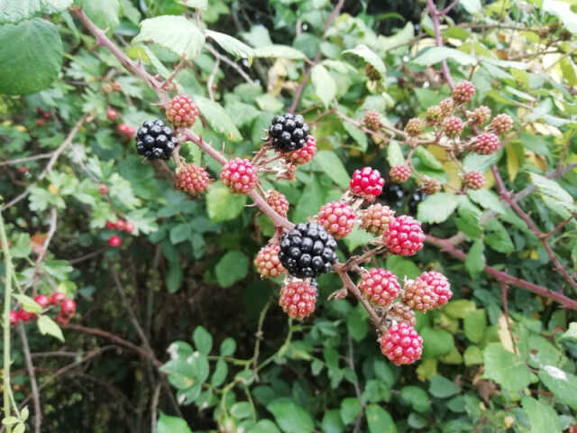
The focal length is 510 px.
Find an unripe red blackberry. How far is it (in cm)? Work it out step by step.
Pixel: (401, 344)
Opposite edges: (383, 335), (420, 354)
Apparent size = √((420 - 383)² + (354 - 335)²) = 42 px
Real size ≈ 1.4 cm
Distance = focal length × real size / apparent size = 510 × 1.4 / 42 = 17.0 cm
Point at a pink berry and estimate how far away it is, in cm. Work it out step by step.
Pixel: (404, 236)
Opposite edges: (383, 241), (422, 231)
Apparent size = √((422 - 383)² + (241 - 231)²) = 40 px
Real size ≈ 1.4 cm
Distance = focal length × real size / apparent size = 510 × 1.4 / 40 = 17.9 cm
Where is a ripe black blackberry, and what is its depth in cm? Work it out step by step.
Pixel: (307, 251)
Opposite edges: (279, 253), (335, 248)
Apparent size = √((335 - 279)² + (253 - 248)²) = 56 px
Real size ≈ 1.8 cm
Distance = focal length × real size / apparent size = 510 × 1.8 / 56 = 16.4 cm
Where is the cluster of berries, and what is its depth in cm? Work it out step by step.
Pixel: (44, 305)
Opposite edges: (10, 316), (75, 303)
Apparent size = √((75 - 10)² + (316 - 303)²) = 66 px
Real size ≈ 3.9 cm
Distance = focal length × real size / apparent size = 510 × 3.9 / 66 = 30.1 cm
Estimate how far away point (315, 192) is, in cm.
29.2
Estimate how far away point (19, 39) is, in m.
0.198
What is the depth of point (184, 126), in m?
0.198
